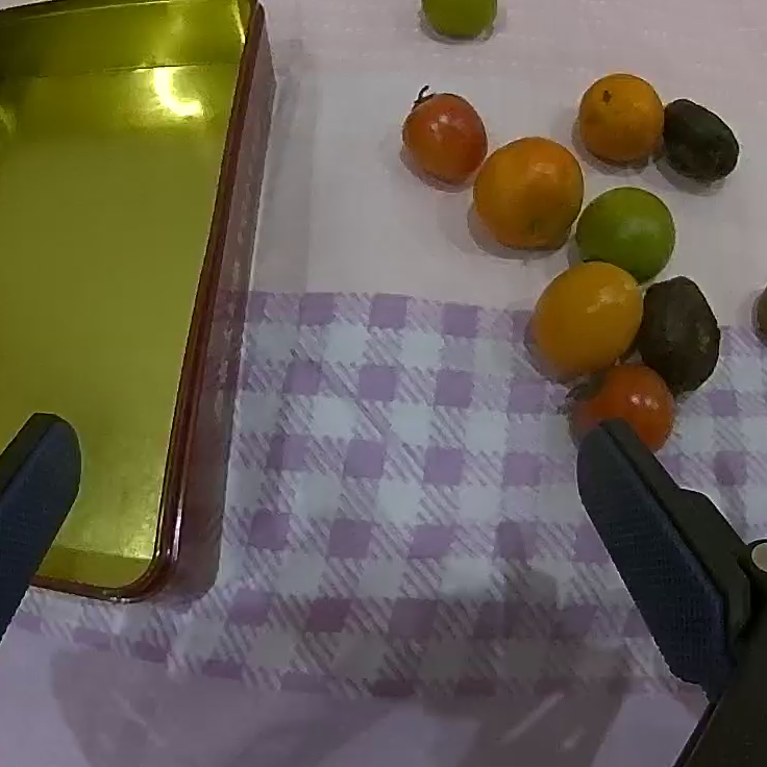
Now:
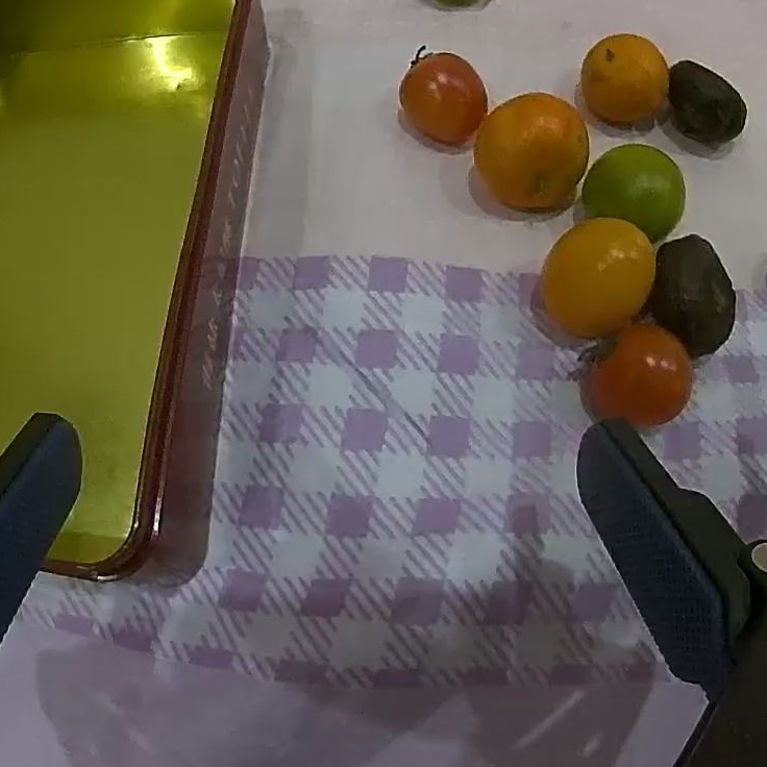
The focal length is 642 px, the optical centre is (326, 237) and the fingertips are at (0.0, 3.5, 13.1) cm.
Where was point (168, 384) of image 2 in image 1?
[186, 412]
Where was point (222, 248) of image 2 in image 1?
[232, 284]
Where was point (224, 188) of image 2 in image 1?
[234, 227]
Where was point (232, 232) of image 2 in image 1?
[241, 269]
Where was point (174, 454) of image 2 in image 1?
[190, 481]
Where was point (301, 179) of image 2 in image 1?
[305, 214]
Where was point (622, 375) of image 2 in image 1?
[608, 412]
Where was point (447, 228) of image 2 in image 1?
[446, 266]
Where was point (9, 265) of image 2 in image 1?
[24, 290]
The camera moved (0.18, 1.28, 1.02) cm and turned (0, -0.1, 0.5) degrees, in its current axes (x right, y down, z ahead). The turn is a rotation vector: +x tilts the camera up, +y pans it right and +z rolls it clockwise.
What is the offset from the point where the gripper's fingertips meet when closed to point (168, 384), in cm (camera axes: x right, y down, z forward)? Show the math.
In image 1: (186, 412)
Lens distortion: too large to triangulate
Estimated depth ≈ 14.6 cm
Right of the camera ≈ -3.7 cm
Down from the camera ≈ 3.5 cm
Offset = (right, down, depth) - fingertips = (-3.7, 3.5, 14.6) - (0.0, 3.5, 13.1) = (-3.7, 0.0, 1.5) cm
Between the fingers? no
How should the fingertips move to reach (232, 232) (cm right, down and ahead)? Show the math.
In image 1: (241, 269)
Lens distortion: small
Without the rotation = (241, 269) rotated by (0, 0.1, -0.5) degrees = (242, 270)
Disparity in y = 270 - 232 = 38 px
Pixels from centre = 270 - 237 = 33 px
Depth = (focal length * move down - pixels from centre * move ahead) / disparity = (642 * 1.28 - 33 * 1.02) / 38 = (821.76 - 33.66) / 38 = 788.1 / 38 = 20.7 cm
Right of the camera = (x - centre x) * depth / focal length = (232 - 326) * 20.7 / 642 = -3.0 cm
Down from the camera = (y - centre y) * depth / focal length = (232 - 237) * 20.7 / 642 = -0.2 cm
Offset = (right, down, depth) - fingertips = (-3.0, -0.2, 20.7) - (0.0, 3.5, 13.1) = (-3.0, -3.7, 7.6) cm
Between the fingers? no
